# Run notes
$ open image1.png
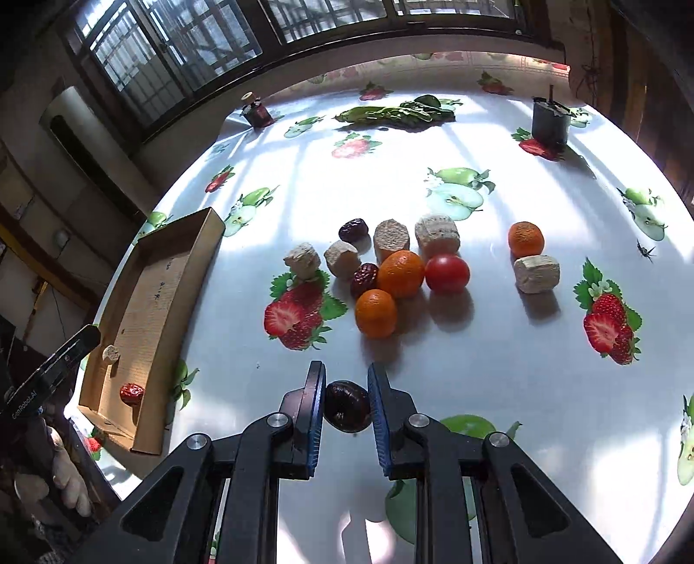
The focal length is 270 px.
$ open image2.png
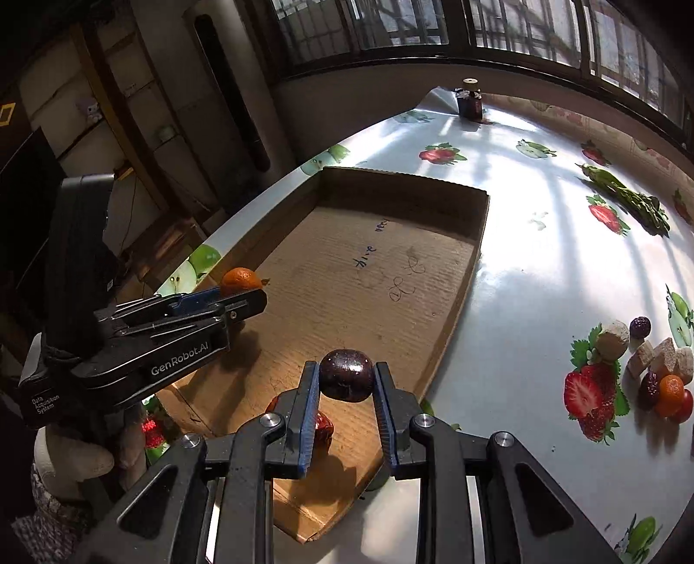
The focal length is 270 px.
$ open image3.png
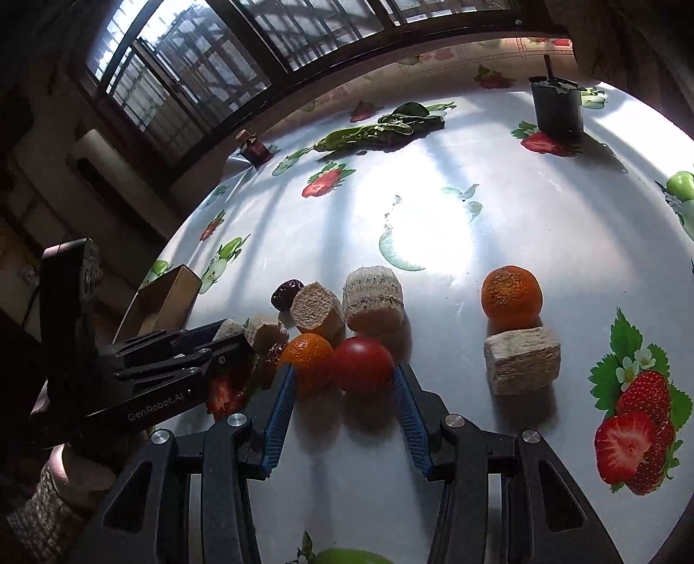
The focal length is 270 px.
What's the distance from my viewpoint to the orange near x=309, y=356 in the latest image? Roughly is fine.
The photo places the orange near x=309, y=356 in the latest image at a depth of 13 centimeters.

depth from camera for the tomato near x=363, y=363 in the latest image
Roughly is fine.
The scene depth at the tomato near x=363, y=363 in the latest image is 12 centimeters.

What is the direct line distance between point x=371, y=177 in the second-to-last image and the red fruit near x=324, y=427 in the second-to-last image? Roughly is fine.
A string stretched from point x=371, y=177 in the second-to-last image to the red fruit near x=324, y=427 in the second-to-last image would measure 25 centimeters.

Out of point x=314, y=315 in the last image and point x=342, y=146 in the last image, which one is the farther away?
Seen from the camera, of point x=314, y=315 in the last image and point x=342, y=146 in the last image the further one is point x=342, y=146 in the last image.

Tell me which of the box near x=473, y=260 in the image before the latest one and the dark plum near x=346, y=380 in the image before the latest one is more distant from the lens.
Depth comparison of the box near x=473, y=260 in the image before the latest one and the dark plum near x=346, y=380 in the image before the latest one: the farther is the box.

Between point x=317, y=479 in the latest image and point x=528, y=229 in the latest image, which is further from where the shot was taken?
Looking at point x=528, y=229 in the latest image and point x=317, y=479 in the latest image, the one further back is point x=528, y=229 in the latest image.

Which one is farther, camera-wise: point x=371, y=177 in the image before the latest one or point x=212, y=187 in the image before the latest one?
Between point x=371, y=177 in the image before the latest one and point x=212, y=187 in the image before the latest one, the object deeper in the scene is point x=212, y=187 in the image before the latest one.

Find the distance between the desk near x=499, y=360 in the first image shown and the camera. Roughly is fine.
Looking through the camera, the desk near x=499, y=360 in the first image shown is about 15 centimeters away.

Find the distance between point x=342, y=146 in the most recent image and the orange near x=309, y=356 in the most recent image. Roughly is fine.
The distance from point x=342, y=146 in the most recent image to the orange near x=309, y=356 in the most recent image is 34 centimeters.

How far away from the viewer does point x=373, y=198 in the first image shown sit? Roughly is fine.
The range from the camera to point x=373, y=198 in the first image shown is 26 centimeters.

